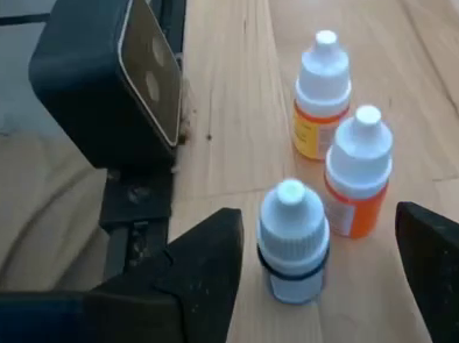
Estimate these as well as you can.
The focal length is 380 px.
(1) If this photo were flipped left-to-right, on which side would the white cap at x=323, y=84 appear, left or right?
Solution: left
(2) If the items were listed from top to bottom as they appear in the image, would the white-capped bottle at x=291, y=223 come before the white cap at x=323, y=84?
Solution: no
